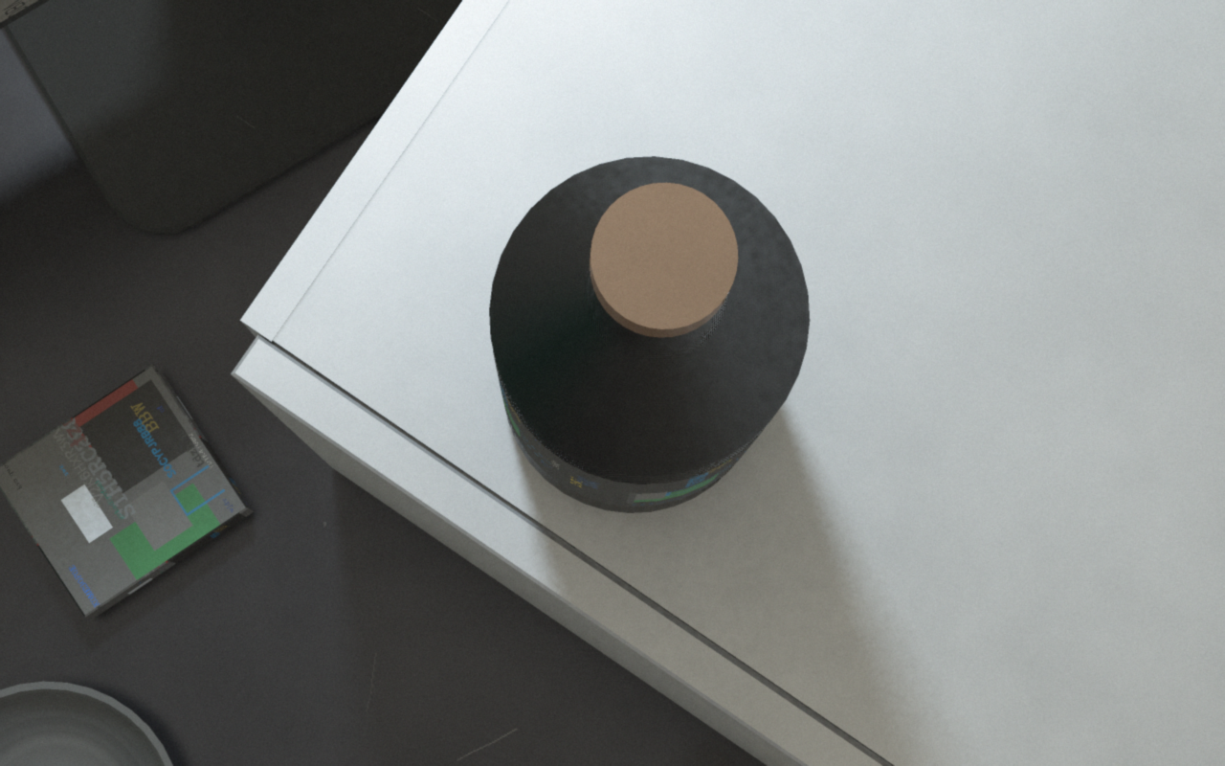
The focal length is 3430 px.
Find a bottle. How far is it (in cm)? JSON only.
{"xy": [645, 330], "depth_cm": 70.3}
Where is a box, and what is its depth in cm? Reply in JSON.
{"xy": [122, 492], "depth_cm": 141.2}
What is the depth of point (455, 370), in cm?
99.6
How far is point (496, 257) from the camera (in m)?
1.00
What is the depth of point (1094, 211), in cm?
100.3
